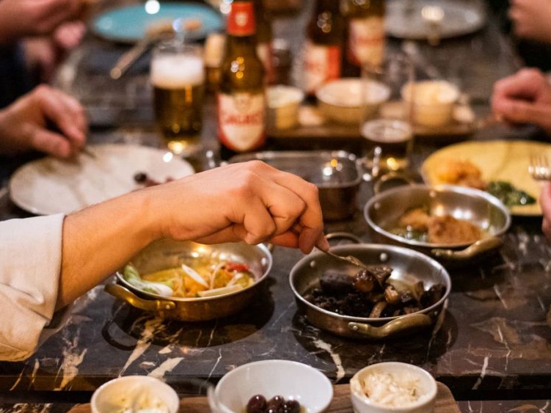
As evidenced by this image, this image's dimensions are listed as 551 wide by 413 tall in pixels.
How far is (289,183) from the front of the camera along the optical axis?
1440 millimetres

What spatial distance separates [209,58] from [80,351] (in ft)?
4.60

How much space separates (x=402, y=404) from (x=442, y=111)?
4.53ft

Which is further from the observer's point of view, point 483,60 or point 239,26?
point 483,60

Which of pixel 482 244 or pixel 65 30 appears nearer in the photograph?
pixel 482 244

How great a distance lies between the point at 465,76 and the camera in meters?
2.95

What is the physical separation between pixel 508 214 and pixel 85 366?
98 cm

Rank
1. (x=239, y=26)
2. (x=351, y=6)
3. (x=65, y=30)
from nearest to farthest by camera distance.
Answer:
(x=239, y=26) → (x=351, y=6) → (x=65, y=30)

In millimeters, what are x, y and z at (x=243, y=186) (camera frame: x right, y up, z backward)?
(-54, 33, -1381)

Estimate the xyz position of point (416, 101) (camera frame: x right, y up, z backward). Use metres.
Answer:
(0.43, 0.32, -2.48)

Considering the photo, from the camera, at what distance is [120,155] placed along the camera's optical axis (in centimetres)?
230

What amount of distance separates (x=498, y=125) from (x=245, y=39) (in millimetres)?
883

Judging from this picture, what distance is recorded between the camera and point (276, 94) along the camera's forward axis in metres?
2.55

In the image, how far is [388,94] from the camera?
7.70ft

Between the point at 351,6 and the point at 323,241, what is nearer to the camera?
the point at 323,241

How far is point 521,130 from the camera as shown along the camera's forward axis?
255cm

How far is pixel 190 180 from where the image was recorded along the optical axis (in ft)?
4.71

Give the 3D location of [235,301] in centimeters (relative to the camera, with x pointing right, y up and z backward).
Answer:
(-8, -18, -154)

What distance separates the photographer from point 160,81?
2.36m

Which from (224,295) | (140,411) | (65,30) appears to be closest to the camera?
(140,411)

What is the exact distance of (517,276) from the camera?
5.77 ft

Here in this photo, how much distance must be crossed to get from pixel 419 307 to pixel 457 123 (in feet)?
3.65

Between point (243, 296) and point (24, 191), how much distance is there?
816mm
